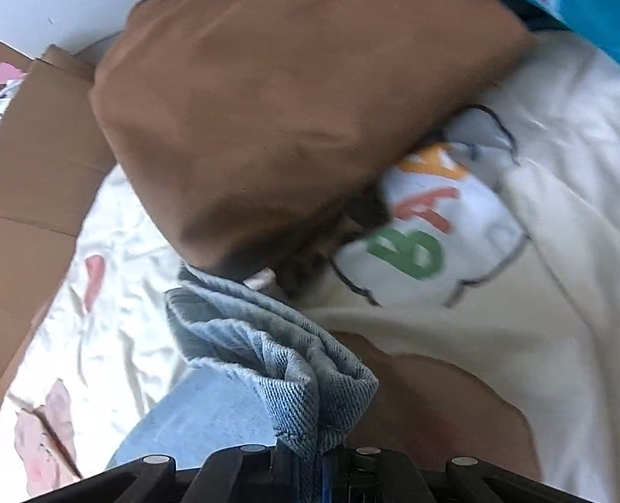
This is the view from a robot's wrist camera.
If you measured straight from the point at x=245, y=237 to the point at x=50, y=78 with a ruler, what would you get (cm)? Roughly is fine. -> approximately 35cm
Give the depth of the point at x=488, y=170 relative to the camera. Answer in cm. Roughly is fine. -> approximately 26cm
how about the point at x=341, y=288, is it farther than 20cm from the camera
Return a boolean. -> true
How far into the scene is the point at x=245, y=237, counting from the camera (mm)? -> approximately 294mm
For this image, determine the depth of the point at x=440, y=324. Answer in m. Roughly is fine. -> approximately 0.25m
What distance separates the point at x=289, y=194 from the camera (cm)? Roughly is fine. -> approximately 28cm
